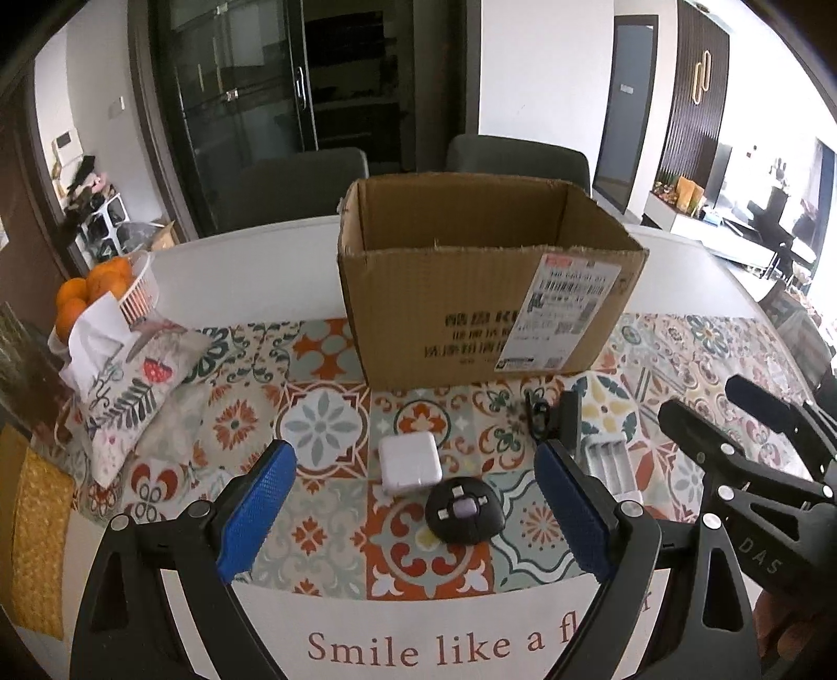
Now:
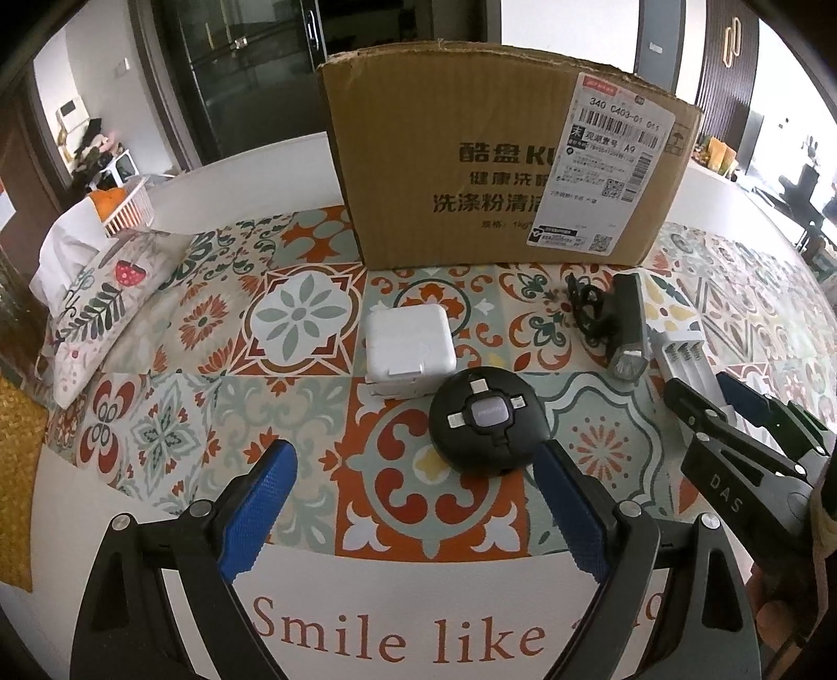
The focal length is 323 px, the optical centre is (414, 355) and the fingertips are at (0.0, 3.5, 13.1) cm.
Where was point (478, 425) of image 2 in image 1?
[457, 517]
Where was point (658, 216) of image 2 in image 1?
[604, 335]
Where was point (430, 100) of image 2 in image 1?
[425, 287]
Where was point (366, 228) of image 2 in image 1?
[373, 365]
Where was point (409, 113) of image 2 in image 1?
[409, 296]
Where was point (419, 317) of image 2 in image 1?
[416, 443]
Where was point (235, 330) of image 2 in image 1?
[268, 437]
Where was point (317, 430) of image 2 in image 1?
[346, 518]
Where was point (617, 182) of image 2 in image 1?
[567, 323]
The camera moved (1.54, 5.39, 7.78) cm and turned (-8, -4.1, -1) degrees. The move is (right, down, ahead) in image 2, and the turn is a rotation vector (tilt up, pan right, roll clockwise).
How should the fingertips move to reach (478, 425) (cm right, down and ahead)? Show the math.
Same point in image 1: (457, 517)
Lens distortion: too large to triangulate
Depth ≈ 13.7 cm
Right of the camera = (x - centre x) · depth / focal length = (478 - 414) · 13.7 / 323 = 2.7 cm
Down from the camera = (y - centre y) · depth / focal length = (425 - 355) · 13.7 / 323 = 3.0 cm
From the fingertips = (right, down, depth) - fingertips = (2.7, 3.0, 13.7) - (0.0, 3.5, 13.1) = (2.7, -0.5, 0.6) cm
Between the fingers? maybe
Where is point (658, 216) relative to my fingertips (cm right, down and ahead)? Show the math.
Same point in image 1: (604, 335)
Lens distortion: too large to triangulate
Depth ≈ 17.3 cm
Right of the camera ≈ 18.3 cm
Down from the camera ≈ -10.5 cm
From the fingertips = (right, down, depth) - fingertips = (18.3, -10.5, 17.3) - (0.0, 3.5, 13.1) = (18.3, -14.0, 4.2) cm
Between the fingers? no
